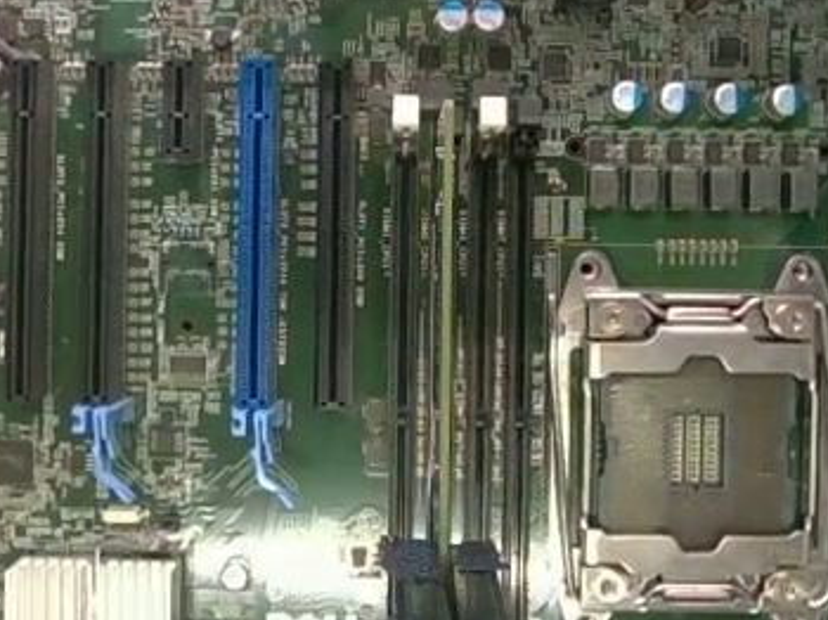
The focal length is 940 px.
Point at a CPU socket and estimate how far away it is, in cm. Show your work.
Location: (699, 479)
Opposite edges: (701, 609), (708, 292)
Size in the image = sqrt((708 - 701)^2 + (609 - 292)^2) = 317 px
True size: about 8.3 cm
Distance = focal length * true size / size in the image = 940 * 8.3 / 317 = 24.6 cm
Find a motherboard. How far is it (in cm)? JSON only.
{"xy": [294, 247], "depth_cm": 24.9}
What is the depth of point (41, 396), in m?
0.249
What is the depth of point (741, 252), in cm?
24.6
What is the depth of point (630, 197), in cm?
24.3
